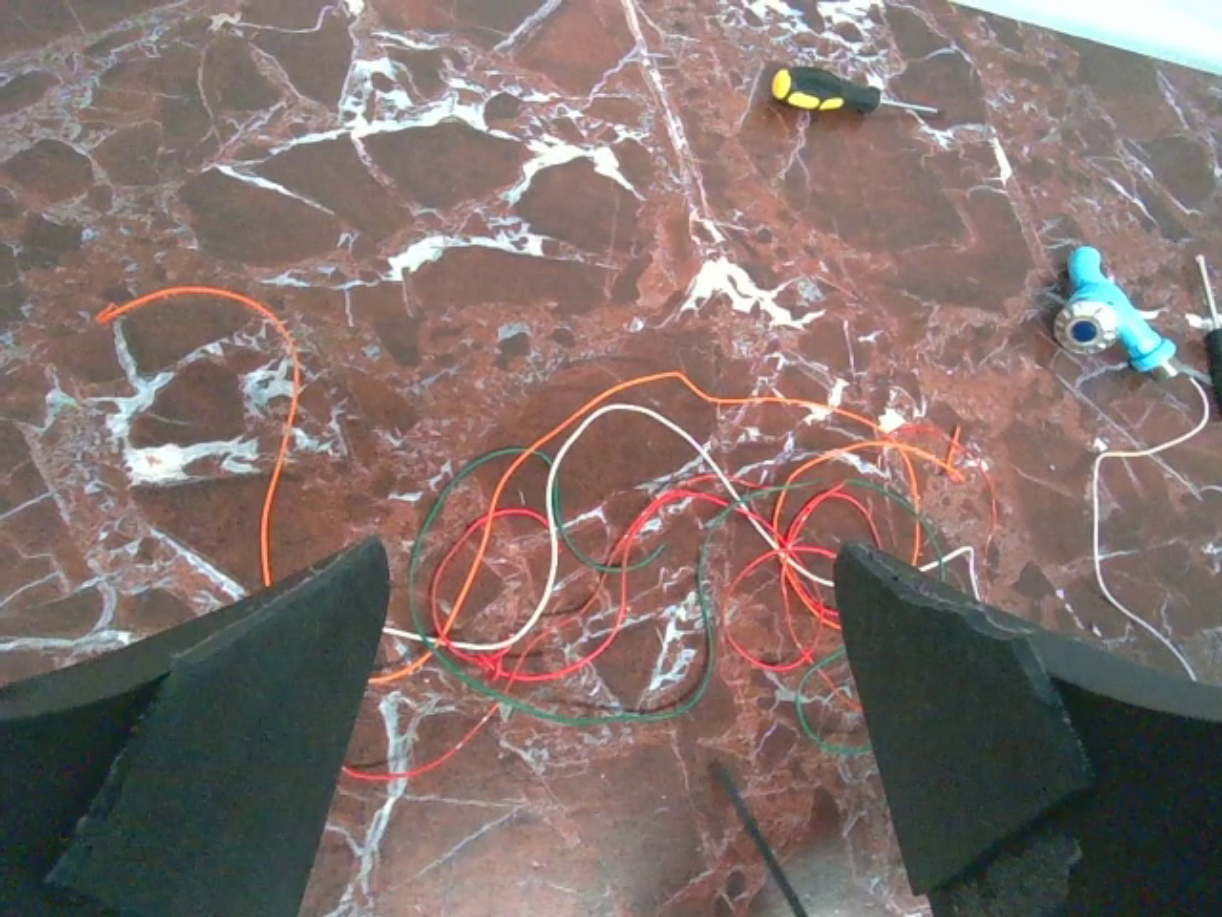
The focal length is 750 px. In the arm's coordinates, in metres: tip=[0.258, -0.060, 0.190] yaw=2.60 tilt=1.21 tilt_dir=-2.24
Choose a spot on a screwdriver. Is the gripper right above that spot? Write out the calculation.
Screwdriver: pixel (804, 86)
Spot straight below the gripper: (455, 632)
Gap right in the picture ~ 0.200 m
Gap up in the picture ~ 0.348 m
Picture right, in the arm's axes = (cos(yaw), sin(yaw)) = (cos(2.60), sin(2.60)) = (-0.857, 0.516)
Picture up, in the arm's axes = (-sin(yaw), cos(yaw)) = (-0.516, -0.857)
Move = gap right * picture right + gap up * picture up = 0.200 * (-0.857, 0.516) + 0.348 * (-0.516, -0.857) = (-0.351, -0.195) m
New position = tip + move = (0.258, -0.060) + (-0.351, -0.195) = (-0.093, -0.255) m
Length of the move = sqrt((-0.351)**2 + (-0.195)**2) = 0.402 m
Lined up (within 0.02 m)? 0.402 >= 0.02, so no
